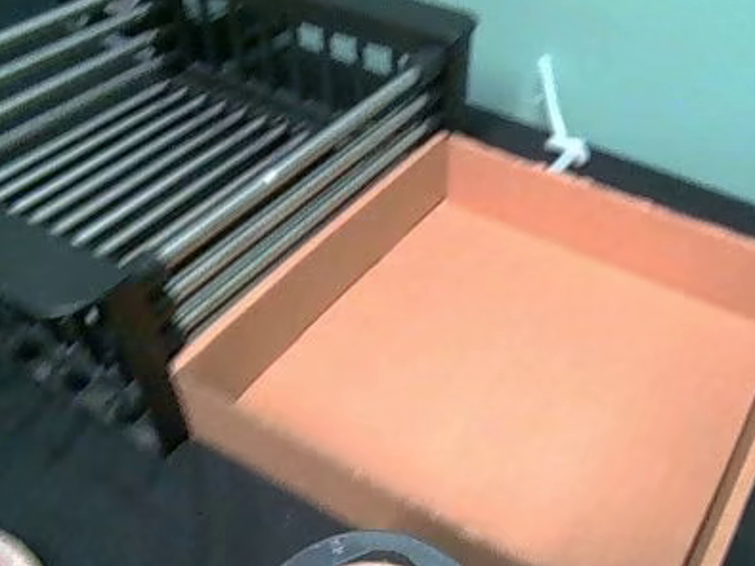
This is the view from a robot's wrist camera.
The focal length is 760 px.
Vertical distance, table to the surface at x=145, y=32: 4.7 cm
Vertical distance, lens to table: 24.1 cm
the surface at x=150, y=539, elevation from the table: 0.0 cm
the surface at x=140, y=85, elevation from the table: 1.7 cm
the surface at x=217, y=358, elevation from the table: 2.9 cm
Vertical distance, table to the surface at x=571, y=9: 7.2 cm
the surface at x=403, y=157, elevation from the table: 3.9 cm
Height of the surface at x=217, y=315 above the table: 4.0 cm
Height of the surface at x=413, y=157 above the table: 4.2 cm
